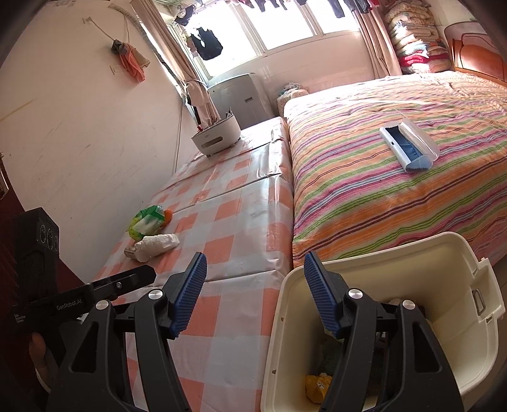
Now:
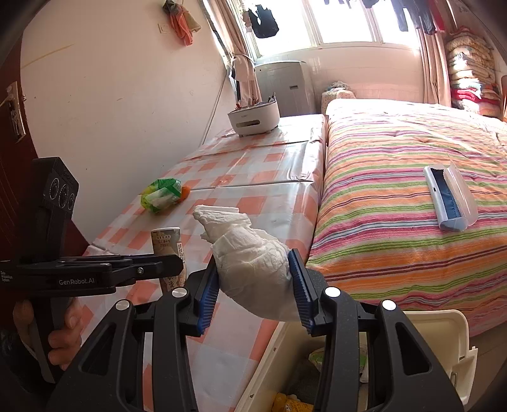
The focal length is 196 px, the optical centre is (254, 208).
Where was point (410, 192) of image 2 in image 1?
[371, 154]
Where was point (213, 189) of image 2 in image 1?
[193, 206]
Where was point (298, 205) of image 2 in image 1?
[272, 195]
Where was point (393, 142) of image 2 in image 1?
[348, 120]
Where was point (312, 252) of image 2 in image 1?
[295, 231]
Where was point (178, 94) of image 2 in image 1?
[142, 131]
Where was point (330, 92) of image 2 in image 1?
[284, 95]
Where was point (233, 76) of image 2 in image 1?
[189, 103]
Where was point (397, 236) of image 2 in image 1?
[367, 191]
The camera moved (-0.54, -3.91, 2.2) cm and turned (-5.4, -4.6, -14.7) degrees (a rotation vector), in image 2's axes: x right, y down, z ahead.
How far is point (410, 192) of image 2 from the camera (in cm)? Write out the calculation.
Match in image 1: (371, 154)
Lens distortion: too large to triangulate
Depth ≈ 25.3 cm
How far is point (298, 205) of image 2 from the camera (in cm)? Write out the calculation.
Match in image 1: (272, 195)
Lens distortion: small
Corrected for the turn = (272, 195) rotated by (5.4, 4.6, 14.7) degrees = (293, 183)
Shift in y = 183 - 205 = -22 px
Pixels from centre = 183 - 208 = -25 px
Depth = (focal length · move down - pixels from centre · move ahead) / shift = (196 · (-3.91) - (-25) · 2.2) / (-22) = (-766.36 - (-55)) / (-22) = -711.36 / (-22) = 32.3 cm
